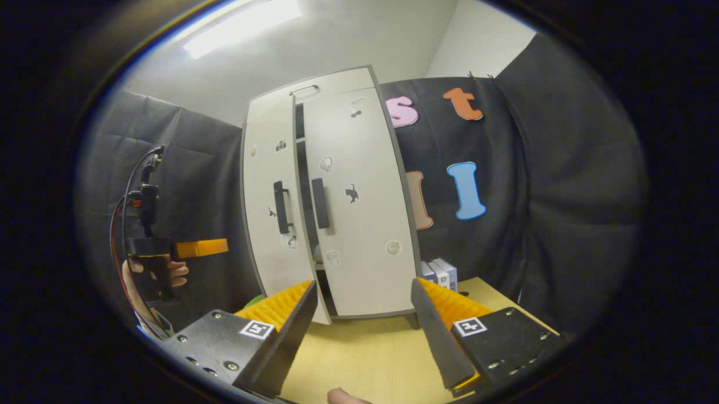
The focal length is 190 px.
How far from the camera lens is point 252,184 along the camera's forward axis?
54.2 cm

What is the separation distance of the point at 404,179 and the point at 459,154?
562mm

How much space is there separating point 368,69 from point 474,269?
3.996ft

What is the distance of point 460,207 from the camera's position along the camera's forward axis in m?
0.85

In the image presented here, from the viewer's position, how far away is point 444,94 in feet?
2.78

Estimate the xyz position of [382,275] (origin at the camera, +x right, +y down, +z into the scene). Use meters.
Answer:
(0.066, 0.237, 0.492)

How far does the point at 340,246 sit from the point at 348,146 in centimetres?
33.2

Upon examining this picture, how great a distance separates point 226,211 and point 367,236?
1.01 meters

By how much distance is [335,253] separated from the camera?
0.52 metres

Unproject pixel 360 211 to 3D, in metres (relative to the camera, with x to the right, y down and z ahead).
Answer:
(0.002, 0.029, 0.513)

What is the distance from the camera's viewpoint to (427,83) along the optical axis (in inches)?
34.50

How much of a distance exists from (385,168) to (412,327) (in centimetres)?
61.5

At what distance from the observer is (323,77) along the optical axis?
1.885 feet

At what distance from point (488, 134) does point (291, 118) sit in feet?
3.20

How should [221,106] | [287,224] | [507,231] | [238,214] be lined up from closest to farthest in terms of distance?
[287,224] → [507,231] → [238,214] → [221,106]

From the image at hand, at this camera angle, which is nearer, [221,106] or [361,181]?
[361,181]

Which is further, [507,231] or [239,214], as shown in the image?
[239,214]

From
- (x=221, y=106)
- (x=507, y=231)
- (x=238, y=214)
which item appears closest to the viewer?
(x=507, y=231)

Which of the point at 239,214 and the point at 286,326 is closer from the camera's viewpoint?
the point at 286,326

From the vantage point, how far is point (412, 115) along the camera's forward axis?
90.2 cm

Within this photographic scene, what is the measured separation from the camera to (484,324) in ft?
0.18

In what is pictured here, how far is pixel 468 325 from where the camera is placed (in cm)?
5.9

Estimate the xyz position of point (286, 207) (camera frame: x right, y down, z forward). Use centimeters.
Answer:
(-19.6, 1.6, 47.5)
